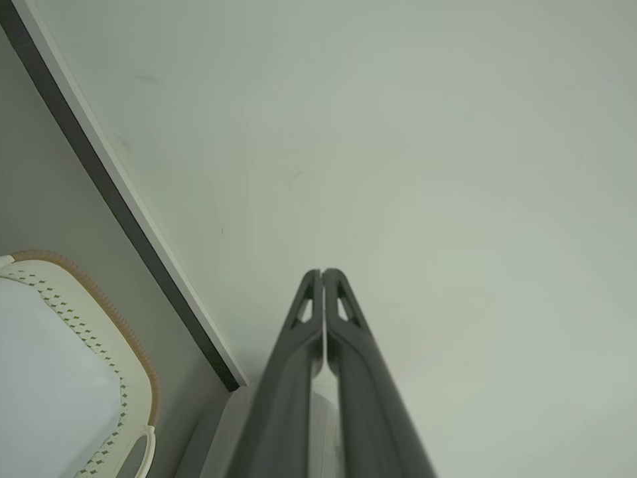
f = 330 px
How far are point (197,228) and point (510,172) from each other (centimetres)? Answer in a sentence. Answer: The straight-line distance between point (197,228) and point (510,172) is 56.1 cm.
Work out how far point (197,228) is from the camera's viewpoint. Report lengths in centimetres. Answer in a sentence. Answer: The distance from the camera to point (197,228) comes out to 62.7 cm.
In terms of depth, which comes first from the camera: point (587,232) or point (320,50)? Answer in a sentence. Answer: Of the two, point (587,232) and point (320,50), the one nearest the camera is point (320,50).
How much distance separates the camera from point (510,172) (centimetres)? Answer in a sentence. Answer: The camera sees point (510,172) at a depth of 52.2 cm.
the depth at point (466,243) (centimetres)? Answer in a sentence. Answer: The depth at point (466,243) is 59.0 cm.
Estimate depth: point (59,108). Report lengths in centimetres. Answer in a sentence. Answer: The estimated depth of point (59,108) from the camera is 52.8 cm.
